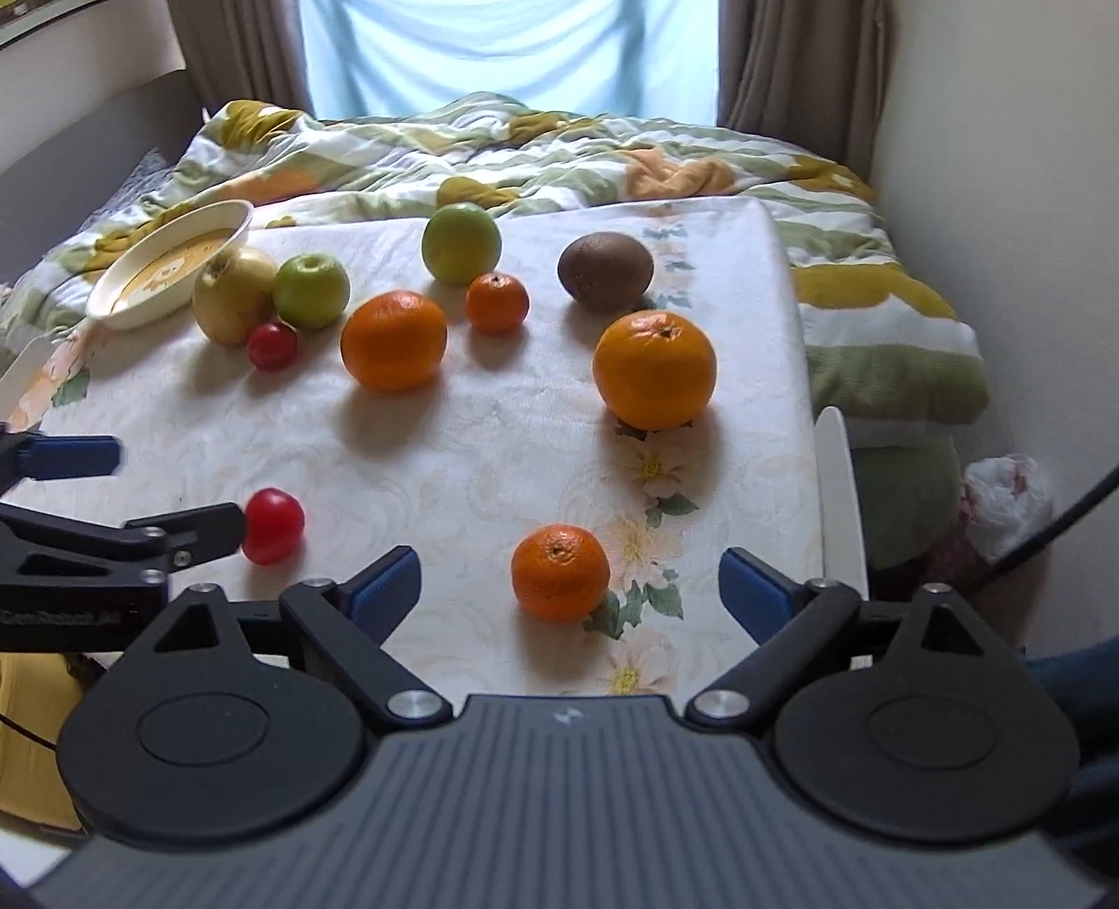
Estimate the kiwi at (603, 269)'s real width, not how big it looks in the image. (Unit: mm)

54 millimeters.

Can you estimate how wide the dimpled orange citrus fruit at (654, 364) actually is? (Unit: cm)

5.5 centimeters.

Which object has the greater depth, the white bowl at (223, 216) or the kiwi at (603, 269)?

The white bowl.

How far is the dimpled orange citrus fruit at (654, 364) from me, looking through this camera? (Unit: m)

0.217 meters.

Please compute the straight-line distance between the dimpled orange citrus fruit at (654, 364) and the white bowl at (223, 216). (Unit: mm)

475 millimeters.

